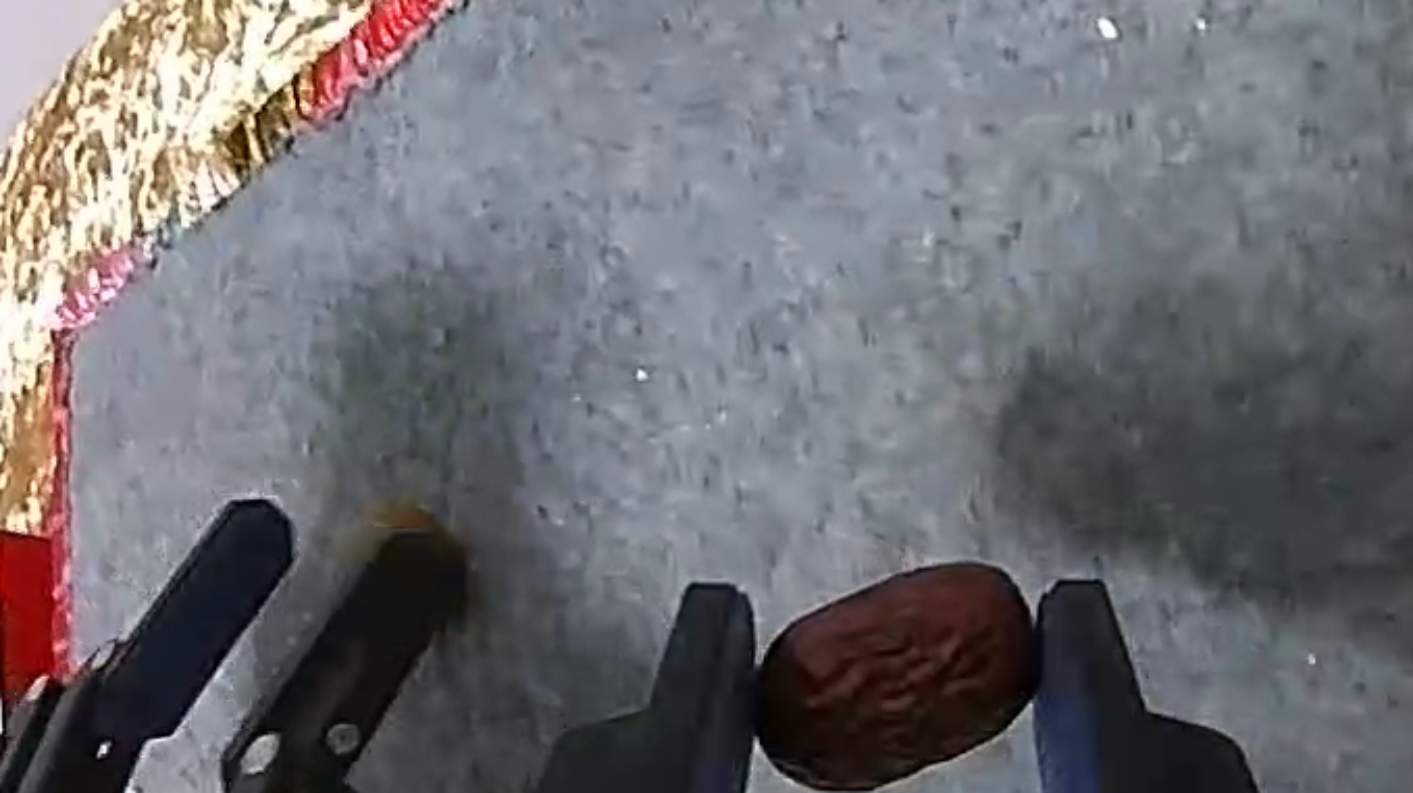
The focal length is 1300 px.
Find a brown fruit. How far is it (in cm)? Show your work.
Position in the image: (904, 673)
Edges: (861, 592), (930, 766)
Span in pixels = √((930 − 861)² + (766 − 592)²) = 187 px
Physical span ≈ 1.7 cm
Depth = focal length × physical span / span in pixels = 1300 × 1.7 / 187 = 11.8 cm
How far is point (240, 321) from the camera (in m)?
0.29
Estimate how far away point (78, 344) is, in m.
0.35
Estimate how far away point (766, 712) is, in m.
0.12
